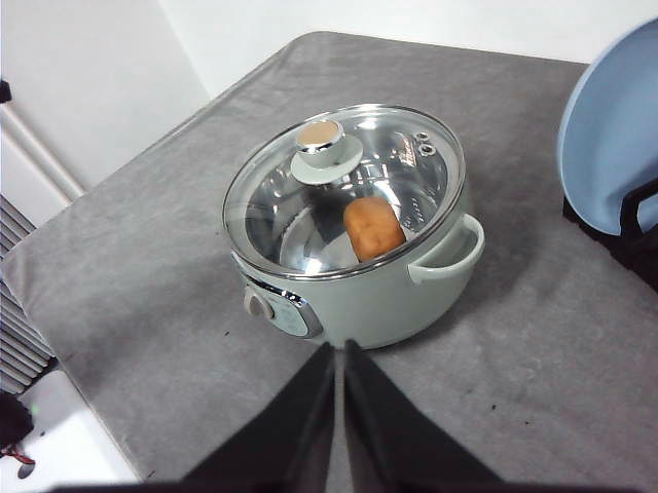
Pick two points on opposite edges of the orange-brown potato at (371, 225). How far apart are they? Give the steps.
Physical span ≈ 5.0 cm
Edge pixels: (349, 236), (395, 215)
Span in pixels = √((395 - 349)² + (236 - 215)²) = 51 px
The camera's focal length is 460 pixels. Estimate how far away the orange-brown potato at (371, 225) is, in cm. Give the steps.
Depth = focal length × physical span / span in pixels = 460 × 5.0 / 51 = 45.1 cm
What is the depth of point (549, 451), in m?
0.366
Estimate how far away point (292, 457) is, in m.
0.072
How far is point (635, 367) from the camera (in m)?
0.392
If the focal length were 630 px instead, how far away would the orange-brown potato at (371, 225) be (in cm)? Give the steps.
Depth = focal length × physical span / span in pixels = 630 × 5.0 / 51 = 61.8 cm
